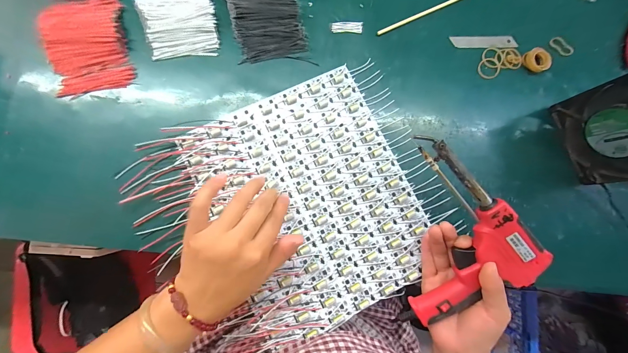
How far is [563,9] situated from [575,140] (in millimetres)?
221

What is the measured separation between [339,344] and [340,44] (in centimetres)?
37.0

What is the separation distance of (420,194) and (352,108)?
0.146 m

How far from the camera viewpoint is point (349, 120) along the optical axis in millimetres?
370

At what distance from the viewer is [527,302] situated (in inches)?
25.92

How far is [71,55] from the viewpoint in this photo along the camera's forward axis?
0.337 metres

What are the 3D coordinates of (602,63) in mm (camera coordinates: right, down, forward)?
(426, -167, 410)

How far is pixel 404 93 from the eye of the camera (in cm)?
38.5

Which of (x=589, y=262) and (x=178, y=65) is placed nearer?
(x=178, y=65)

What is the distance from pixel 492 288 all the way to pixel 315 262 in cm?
18.8

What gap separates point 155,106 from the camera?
1.153 ft

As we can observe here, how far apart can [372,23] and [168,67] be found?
28.3 centimetres

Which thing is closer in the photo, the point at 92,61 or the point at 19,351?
the point at 92,61

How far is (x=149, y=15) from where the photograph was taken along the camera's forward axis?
347 millimetres

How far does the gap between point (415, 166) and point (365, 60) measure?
160 mm

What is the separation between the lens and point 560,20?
0.427 metres

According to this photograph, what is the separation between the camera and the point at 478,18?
0.409 meters

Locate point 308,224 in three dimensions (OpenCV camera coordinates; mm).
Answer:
(-7, 60, 346)

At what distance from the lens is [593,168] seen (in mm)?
365

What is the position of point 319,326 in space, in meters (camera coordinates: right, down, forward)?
(0.007, 0.177, 0.328)

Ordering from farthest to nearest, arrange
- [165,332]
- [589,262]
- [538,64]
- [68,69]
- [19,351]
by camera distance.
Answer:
[19,351] > [589,262] > [538,64] > [68,69] > [165,332]

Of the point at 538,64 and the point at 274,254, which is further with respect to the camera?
the point at 538,64

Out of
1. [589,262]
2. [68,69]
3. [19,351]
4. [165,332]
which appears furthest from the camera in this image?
[19,351]
